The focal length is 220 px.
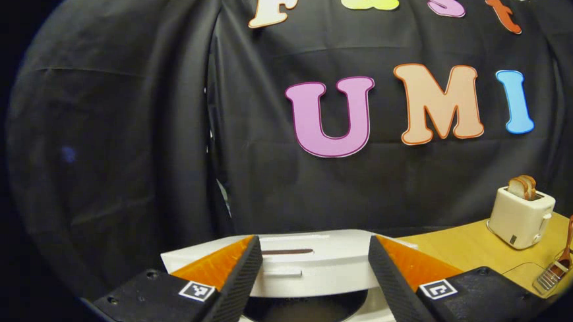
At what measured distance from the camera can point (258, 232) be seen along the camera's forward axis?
793mm

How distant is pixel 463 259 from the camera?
1.128 feet

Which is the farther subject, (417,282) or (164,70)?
(164,70)

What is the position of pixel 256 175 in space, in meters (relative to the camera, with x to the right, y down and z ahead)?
(-0.109, 0.061, 0.765)

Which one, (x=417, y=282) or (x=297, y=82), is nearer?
(x=417, y=282)

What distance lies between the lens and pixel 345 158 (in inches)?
28.11

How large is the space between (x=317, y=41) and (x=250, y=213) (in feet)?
2.60

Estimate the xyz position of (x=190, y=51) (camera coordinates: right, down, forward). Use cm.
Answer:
(-39.2, -46.2, 65.2)

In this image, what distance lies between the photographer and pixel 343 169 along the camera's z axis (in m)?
0.72

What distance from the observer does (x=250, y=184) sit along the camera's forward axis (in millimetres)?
763

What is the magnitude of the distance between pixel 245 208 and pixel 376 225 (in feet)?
1.63

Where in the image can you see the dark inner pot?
[302, 312]

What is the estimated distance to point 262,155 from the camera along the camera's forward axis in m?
0.76

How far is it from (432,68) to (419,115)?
216 millimetres

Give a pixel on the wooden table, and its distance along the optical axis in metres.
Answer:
(467,243), 0.399 metres

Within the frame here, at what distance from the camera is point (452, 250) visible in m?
0.40

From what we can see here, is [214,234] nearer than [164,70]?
No

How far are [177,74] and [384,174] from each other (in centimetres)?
84.0

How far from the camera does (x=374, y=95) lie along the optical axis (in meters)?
0.64
